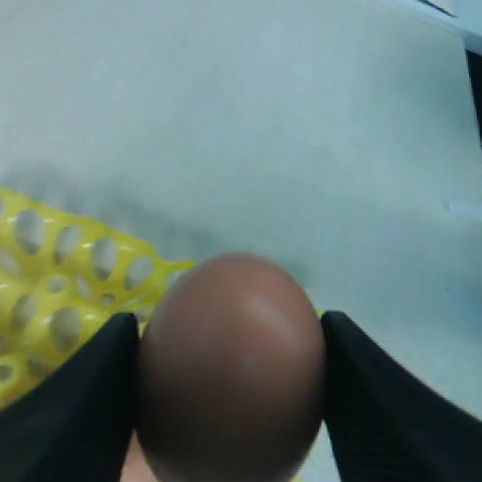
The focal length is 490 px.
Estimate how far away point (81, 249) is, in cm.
30.4
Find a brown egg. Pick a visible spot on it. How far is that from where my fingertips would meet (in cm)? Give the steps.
Where the fingertips would meet: pixel (229, 350), depth ~ 12.0 cm
Brown egg: pixel (234, 360), depth ~ 9.5 cm
Ahead = object depth - fingertip depth = 9.5 - 12.0 = -2.5 cm
Right of the fingertips ~ 0.1 cm
Down from the fingertips ~ -0.5 cm
Straight-line distance = sqrt(ahead**2 + right**2 + down**2) = sqrt((-2.5)**2 + 0.1**2 + (-0.5)**2) = 2.6 cm
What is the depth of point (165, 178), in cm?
38.9
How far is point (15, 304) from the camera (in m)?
0.27
